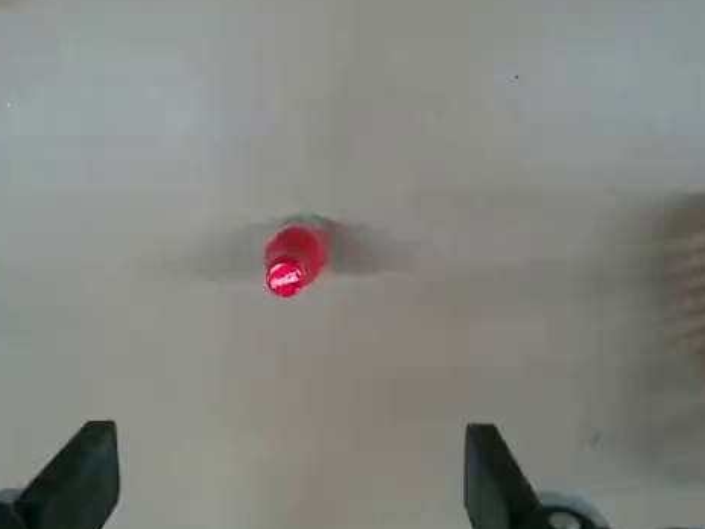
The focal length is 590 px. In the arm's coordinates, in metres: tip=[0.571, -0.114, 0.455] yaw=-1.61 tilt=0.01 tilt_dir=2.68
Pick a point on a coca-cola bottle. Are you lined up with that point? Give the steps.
Coca-cola bottle: pixel (290, 260)
Where the gripper would land: (327, 230)
Error right in the image: about -0.025 m
Error up in the image: about -0.004 m
Image right, in the arm's axes = (cos(yaw), sin(yaw)) = (cos(-1.61), sin(-1.61)) = (-0.039, -0.999)
Image up, in the arm's axes = (-sin(yaw), cos(yaw)) = (0.999, -0.039)
Move = error right * image right + error up * image up = -0.025 * (-0.039, -0.999) + (-0.004) * (0.999, -0.039) = (-0.003, 0.025) m
Target = tip + move = (0.571, -0.114) + (-0.003, 0.025) = (0.568, -0.089) m
Distance to move = sqrt((-0.003)^2 + 0.025^2) = 0.025 m
Lined up (within 0.02 m)? 0.025 >= 0.02, so no
